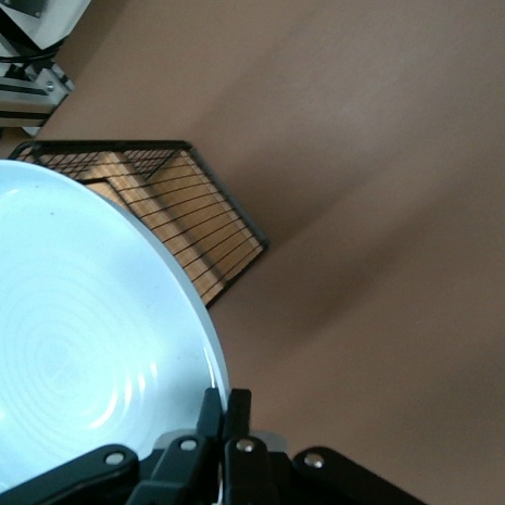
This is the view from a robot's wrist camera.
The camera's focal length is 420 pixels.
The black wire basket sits 41.7 centimetres from the camera.
